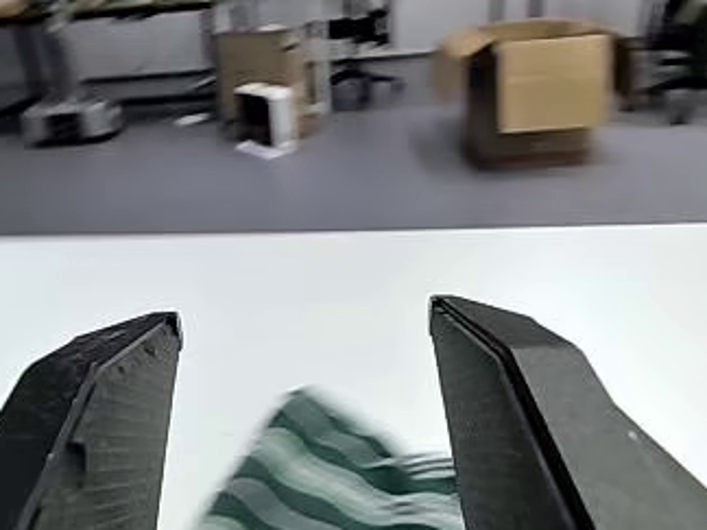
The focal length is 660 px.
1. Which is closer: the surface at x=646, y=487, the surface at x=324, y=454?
The surface at x=646, y=487.
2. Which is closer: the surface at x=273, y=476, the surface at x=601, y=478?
The surface at x=601, y=478.
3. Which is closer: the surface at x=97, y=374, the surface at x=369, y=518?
The surface at x=97, y=374.
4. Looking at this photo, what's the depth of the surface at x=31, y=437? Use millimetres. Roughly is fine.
59mm.
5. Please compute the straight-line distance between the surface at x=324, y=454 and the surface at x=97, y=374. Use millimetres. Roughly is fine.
266mm.
